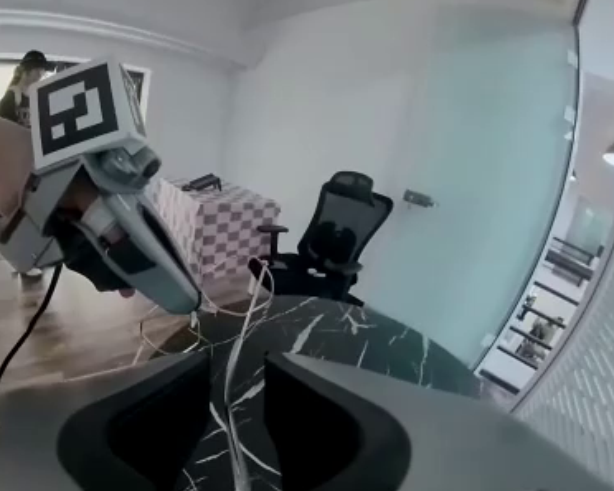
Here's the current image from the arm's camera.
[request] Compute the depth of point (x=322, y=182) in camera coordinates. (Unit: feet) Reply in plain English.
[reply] 6.8 feet, roughly.
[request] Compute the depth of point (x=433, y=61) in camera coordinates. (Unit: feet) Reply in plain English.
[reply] 4.6 feet, roughly.
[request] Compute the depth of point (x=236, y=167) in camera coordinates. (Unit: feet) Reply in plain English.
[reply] 8.8 feet, roughly.
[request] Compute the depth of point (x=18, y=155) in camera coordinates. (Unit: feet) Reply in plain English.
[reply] 0.3 feet, roughly.
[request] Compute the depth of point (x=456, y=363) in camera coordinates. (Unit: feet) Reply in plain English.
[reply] 2.1 feet, roughly.
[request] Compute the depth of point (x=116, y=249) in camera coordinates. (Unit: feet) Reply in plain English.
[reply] 0.4 feet, roughly.
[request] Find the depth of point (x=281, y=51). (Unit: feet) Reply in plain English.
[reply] About 6.9 feet.
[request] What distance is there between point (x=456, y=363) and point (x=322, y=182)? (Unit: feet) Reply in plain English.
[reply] About 5.5 feet apart.
